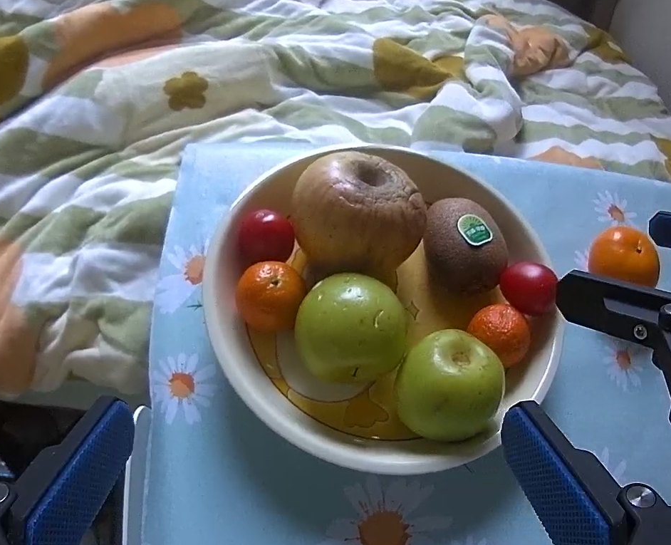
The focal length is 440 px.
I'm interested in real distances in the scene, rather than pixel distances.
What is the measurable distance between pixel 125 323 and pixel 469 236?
1.124 ft

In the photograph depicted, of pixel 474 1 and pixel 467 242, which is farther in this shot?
pixel 474 1

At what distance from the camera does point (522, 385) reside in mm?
214

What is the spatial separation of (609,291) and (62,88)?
0.717 metres

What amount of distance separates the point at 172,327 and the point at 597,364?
27.0 centimetres

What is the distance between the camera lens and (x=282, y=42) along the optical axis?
0.652 meters

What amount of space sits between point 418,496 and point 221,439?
0.347 ft

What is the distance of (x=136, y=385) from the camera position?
41.2cm

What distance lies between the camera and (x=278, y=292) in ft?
0.700

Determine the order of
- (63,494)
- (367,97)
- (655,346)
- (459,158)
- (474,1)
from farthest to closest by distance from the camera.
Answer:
(474,1) → (367,97) → (459,158) → (655,346) → (63,494)

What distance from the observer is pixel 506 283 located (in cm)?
23.0

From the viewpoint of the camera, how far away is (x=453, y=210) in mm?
249

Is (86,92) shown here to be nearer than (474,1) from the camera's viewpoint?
Yes

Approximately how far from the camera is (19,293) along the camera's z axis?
42.1 centimetres

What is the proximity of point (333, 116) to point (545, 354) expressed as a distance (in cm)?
47.6

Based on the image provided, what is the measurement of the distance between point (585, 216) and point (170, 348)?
322 millimetres

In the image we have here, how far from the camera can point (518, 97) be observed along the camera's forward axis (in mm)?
672

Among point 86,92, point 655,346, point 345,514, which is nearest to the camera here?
point 655,346

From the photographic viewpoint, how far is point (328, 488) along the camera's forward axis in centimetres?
20.1

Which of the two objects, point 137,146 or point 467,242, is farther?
point 137,146

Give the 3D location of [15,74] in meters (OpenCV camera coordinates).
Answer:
(-0.509, -0.320, 0.511)

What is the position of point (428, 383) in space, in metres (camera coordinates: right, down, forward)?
(0.041, 0.048, 0.184)

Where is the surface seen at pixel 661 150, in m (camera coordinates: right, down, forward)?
(0.595, -0.221, 0.615)
